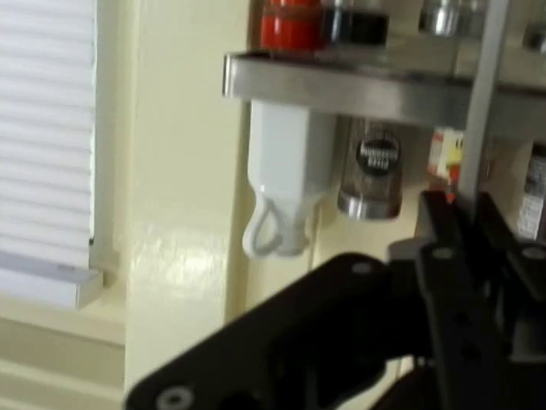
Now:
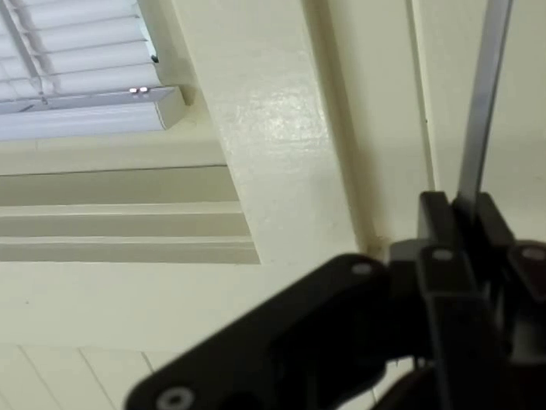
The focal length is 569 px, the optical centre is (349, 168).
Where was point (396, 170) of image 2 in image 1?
hidden
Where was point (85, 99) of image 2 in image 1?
[15, 262]
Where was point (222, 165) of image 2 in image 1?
[116, 345]
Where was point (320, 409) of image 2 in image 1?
on the gripper
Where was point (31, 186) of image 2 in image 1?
out of view
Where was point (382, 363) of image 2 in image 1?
on the gripper
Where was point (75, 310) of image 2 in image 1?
out of view
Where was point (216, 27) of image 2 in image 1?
[156, 265]
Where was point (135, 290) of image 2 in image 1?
out of view
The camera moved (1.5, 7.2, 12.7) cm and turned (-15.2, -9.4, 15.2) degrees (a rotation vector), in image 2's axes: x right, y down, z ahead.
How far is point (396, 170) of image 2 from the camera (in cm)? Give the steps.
Same point in image 1: hidden, so can't triangulate
Depth by eye ~ 41.6 cm
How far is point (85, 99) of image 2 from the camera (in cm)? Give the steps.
Same point in image 1: (15, 262)
Lens distortion: small
Without the rotation = (15, 262) rotated by (15.2, 9.4, -15.2) degrees = (149, 175)
Disparity in y = 175 - 99 = 76 px
Pixels from centre = 175 - 168 = 7 px
Depth = (focal length * move down - pixels from centre * move ahead) / disparity = (569 * 7.2 - 7 * 12.7) / 76 = (4096.8 - 88.9) / 76 = 4007.9 / 76 = 52.7 cm
